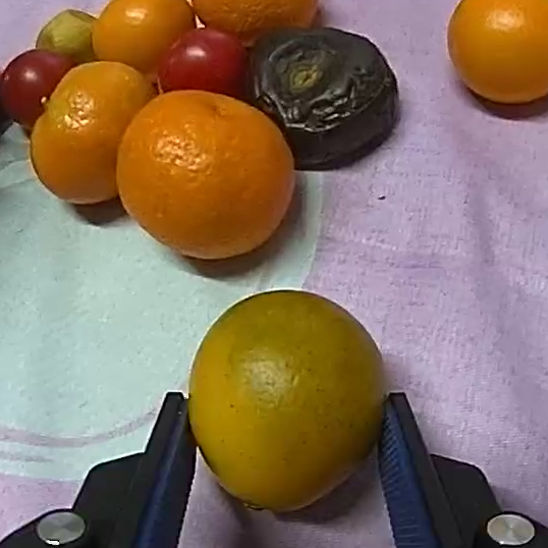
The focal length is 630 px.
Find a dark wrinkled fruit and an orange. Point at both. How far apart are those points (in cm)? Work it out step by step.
Dark wrinkled fruit: pixel (321, 84), depth ≈ 17.2 cm
Orange: pixel (208, 171), depth ≈ 14.4 cm
Gap in the image plane ≈ 4.0 cm
Depth gap = 17.2 - 14.4 = 2.8 cm
Total distance = √(gap in the image plane² + depth gap²) = √(4.0² + 2.8²) = 4.9 cm
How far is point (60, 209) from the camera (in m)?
0.19
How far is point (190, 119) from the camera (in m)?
0.15
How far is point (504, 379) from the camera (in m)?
0.14
